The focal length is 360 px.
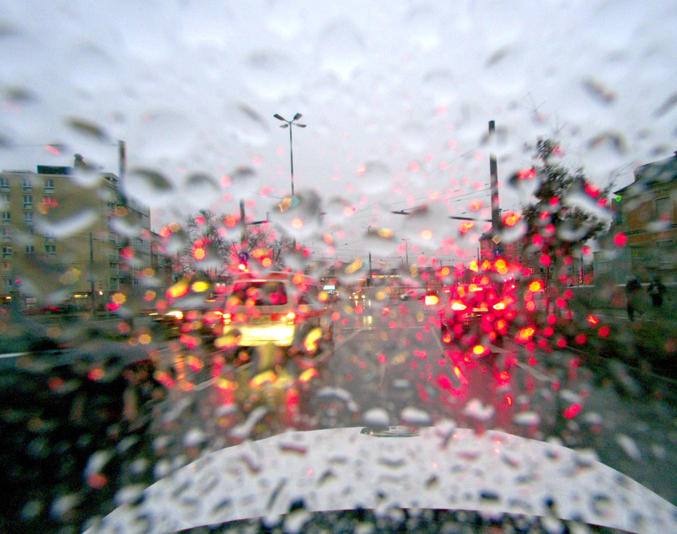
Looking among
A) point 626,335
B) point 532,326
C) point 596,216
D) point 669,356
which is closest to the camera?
point 669,356

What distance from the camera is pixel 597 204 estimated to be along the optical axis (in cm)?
1008

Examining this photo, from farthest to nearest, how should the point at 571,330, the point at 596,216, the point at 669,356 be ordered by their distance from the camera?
the point at 596,216
the point at 571,330
the point at 669,356

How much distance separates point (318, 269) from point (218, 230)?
5.44 metres

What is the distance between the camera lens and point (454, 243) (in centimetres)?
1971

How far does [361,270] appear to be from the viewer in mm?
67497

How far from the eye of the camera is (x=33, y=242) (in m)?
66.6

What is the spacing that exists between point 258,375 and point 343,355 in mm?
2043

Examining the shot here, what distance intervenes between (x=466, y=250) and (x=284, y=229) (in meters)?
10.1

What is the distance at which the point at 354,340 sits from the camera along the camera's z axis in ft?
37.4

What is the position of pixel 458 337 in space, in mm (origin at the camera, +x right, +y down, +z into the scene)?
(3942, 2287, 11231)

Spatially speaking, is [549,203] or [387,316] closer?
[549,203]

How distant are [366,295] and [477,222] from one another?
1924 inches

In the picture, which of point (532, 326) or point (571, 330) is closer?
point (571, 330)

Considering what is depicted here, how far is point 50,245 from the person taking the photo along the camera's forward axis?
66772 mm

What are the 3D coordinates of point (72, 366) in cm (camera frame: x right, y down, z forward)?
(-218, 82, 325)

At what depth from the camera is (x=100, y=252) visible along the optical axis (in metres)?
67.5

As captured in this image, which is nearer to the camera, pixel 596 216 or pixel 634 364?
pixel 634 364

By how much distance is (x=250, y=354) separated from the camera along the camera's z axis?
28.7 ft

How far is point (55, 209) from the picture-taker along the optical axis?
6709 cm

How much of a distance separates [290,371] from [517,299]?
14.5 m

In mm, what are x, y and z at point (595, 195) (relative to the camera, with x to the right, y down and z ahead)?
(7614, -2113, 9914)

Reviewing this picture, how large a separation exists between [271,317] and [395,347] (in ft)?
10.9
